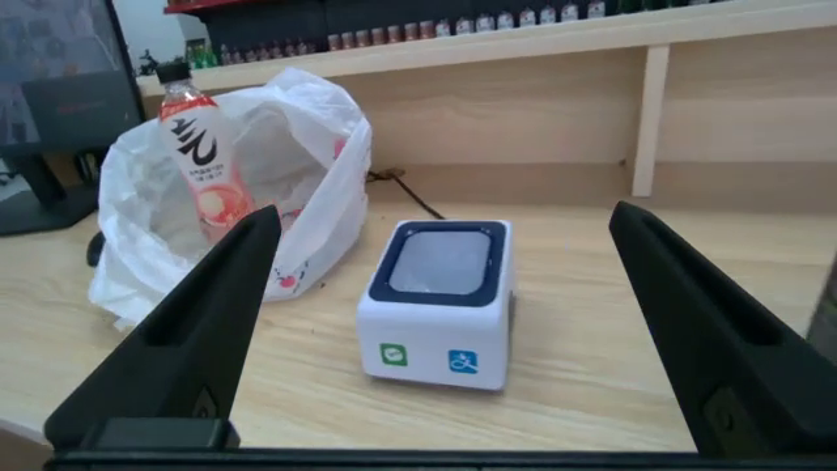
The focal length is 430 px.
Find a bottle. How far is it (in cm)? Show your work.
Location: (196, 136)
Opposite edges: (176, 159), (231, 135)
Size in pixels = sqrt((231 - 176)**2 + (159 - 135)**2) = 60 px
Physical size ~ 6.0 cm
Distance from the camera = focal length * physical size / size in pixels = 430 * 6.0 / 60 = 43.0 cm
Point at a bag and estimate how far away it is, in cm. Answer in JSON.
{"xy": [297, 119], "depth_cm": 48.3}
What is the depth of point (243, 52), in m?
2.043
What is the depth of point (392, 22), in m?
1.951
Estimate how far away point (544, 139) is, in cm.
57.4
